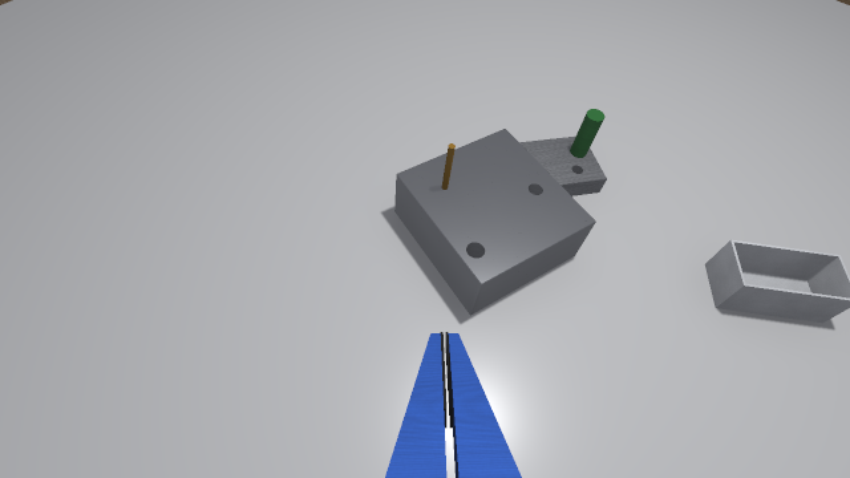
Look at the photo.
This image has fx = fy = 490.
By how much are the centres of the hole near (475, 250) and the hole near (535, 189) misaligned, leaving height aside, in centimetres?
8

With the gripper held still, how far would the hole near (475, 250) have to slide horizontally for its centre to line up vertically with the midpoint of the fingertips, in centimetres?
13

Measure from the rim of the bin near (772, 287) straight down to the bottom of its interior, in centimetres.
4

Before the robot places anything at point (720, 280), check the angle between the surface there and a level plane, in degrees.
90

